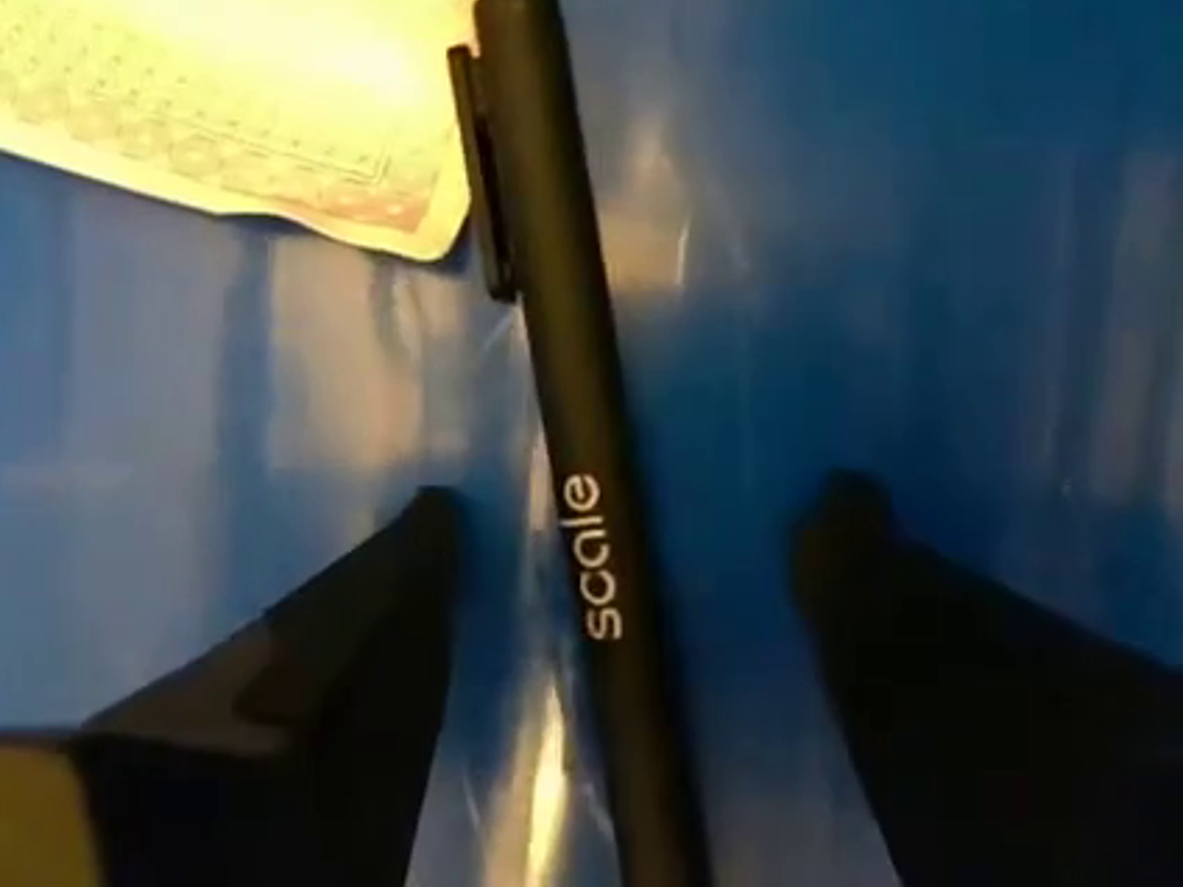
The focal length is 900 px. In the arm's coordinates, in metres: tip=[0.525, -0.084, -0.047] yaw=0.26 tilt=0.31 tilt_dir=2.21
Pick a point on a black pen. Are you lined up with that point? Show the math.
Black pen: pixel (576, 411)
Going straight down, the gripper lands at: (639, 539)
Gap right in the image ≈ -0.007 m
Gap up in the image ≈ 0.015 m
Image right, in the arm's axes = (cos(yaw), sin(yaw)) = (cos(0.26), sin(0.26)) = (0.966, 0.257)
Image up, in the arm's axes = (-sin(yaw), cos(yaw)) = (-0.257, 0.966)
Move = gap right * image right + gap up * image up = -0.007 * (0.966, 0.257) + 0.015 * (-0.257, 0.966) = (-0.011, 0.013) m
Target = tip + move = (0.525, -0.084) + (-0.011, 0.013) = (0.514, -0.071) m
Length of the move = sqrt((-0.011)^2 + 0.013^2) = 0.017 m
Lined up (within 0.02 m)? 0.017 < 0.02, so yes
